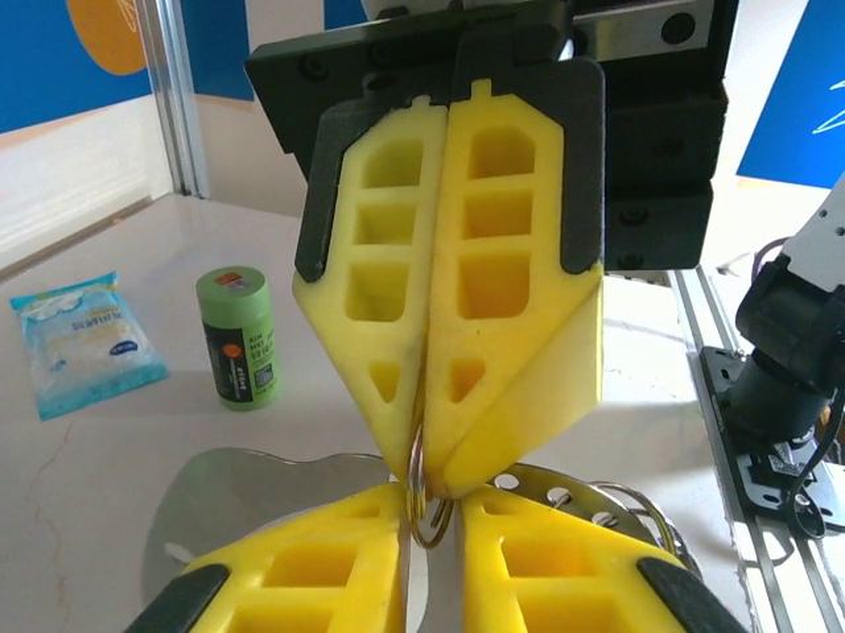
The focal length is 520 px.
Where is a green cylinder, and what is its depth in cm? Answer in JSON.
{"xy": [233, 293], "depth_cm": 36.4}
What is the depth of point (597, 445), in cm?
41.3
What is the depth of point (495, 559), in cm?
6.6
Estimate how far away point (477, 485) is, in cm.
8.0
